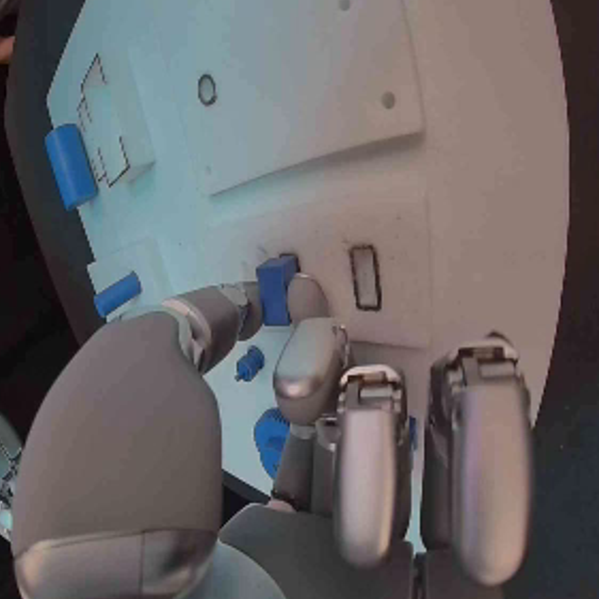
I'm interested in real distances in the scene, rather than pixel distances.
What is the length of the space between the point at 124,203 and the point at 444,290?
231mm

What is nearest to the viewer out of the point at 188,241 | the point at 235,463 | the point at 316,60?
the point at 316,60

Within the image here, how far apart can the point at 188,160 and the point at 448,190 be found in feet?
0.447

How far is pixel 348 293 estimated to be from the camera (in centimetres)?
12.9

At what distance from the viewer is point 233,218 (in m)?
0.155

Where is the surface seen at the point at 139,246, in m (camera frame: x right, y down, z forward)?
(-0.122, -0.036, 0.200)

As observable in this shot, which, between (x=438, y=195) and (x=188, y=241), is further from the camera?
(x=188, y=241)

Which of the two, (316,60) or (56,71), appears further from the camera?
(56,71)

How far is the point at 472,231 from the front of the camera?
0.099m

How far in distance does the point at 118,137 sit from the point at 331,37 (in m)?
0.138

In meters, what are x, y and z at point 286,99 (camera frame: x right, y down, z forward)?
(-0.004, -0.065, 0.108)

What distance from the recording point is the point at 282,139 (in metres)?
0.116

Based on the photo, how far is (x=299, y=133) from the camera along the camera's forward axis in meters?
0.111

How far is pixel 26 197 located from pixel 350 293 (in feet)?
1.963

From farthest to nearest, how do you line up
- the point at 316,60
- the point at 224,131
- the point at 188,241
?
the point at 188,241 > the point at 224,131 > the point at 316,60

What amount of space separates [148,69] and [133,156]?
4.6 cm

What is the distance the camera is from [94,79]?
0.140m

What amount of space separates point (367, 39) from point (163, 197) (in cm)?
15.0

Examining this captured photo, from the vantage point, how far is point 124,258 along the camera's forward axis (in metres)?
0.217

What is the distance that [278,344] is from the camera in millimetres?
176

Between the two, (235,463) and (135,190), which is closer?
(135,190)

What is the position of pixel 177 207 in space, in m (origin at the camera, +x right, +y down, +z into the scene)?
(-0.078, -0.050, 0.175)

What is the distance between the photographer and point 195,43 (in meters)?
0.116
